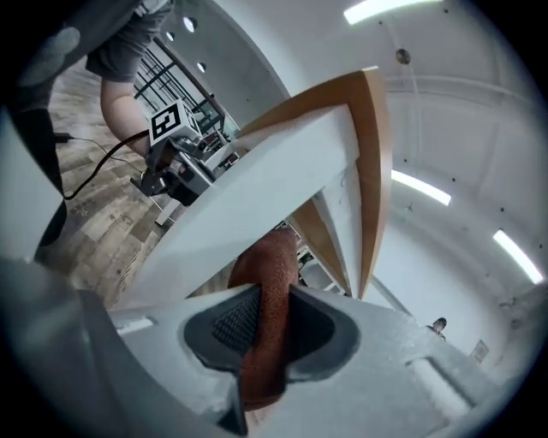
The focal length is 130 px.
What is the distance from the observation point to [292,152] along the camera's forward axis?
3.06 inches

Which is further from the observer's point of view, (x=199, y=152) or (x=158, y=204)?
(x=158, y=204)

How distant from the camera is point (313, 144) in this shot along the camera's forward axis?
7.9 cm

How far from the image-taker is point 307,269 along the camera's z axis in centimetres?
339.9

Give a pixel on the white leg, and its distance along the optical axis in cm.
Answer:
(240, 205), 8.4 cm

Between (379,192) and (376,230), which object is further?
(376,230)

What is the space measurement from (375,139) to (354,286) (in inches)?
19.81

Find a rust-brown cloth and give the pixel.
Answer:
[270, 274]

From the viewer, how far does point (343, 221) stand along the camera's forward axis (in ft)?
0.486

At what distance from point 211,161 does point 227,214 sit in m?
0.722

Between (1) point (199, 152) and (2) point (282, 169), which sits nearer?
(2) point (282, 169)

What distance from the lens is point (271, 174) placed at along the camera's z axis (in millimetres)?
80

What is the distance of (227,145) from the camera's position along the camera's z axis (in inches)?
24.74

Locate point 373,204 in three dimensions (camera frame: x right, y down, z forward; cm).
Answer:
(11.5, -1.9, 13.0)

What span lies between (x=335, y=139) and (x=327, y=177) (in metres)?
0.030

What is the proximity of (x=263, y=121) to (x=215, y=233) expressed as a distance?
261mm

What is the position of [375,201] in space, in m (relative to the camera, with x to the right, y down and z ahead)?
(0.113, -0.022, 0.124)

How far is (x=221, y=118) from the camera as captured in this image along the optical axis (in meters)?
1.708

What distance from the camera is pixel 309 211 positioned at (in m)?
0.460
